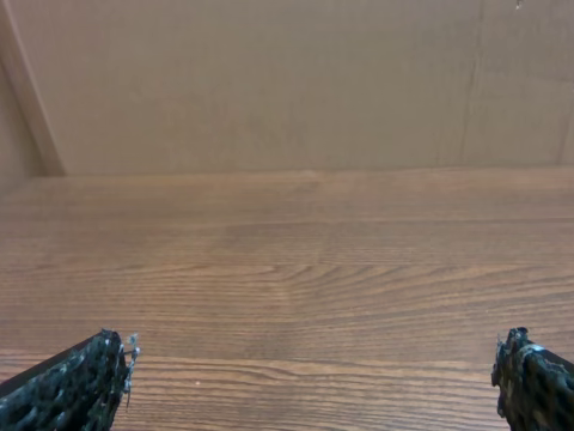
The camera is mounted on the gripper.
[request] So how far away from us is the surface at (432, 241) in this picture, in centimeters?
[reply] 41.8 centimeters
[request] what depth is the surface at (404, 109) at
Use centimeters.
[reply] 55.7 centimeters
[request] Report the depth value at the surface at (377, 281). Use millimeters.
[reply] 368 millimeters
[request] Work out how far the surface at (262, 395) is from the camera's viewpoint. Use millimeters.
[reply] 275 millimeters
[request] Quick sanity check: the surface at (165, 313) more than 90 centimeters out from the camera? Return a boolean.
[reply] false
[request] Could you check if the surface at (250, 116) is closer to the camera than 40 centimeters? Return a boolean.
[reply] false
